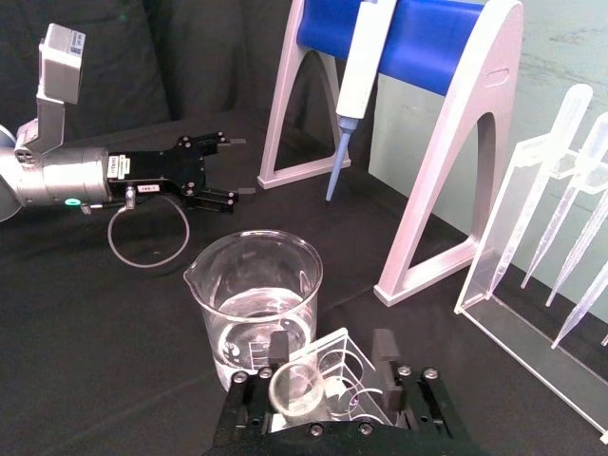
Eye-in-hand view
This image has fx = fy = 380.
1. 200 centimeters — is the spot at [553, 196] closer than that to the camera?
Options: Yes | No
Yes
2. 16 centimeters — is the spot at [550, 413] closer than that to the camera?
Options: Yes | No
No
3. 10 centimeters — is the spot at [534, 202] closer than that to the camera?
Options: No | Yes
No
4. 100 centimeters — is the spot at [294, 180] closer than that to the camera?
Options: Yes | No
Yes
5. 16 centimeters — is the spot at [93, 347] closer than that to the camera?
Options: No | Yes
No
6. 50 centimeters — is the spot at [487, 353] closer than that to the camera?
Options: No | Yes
Yes
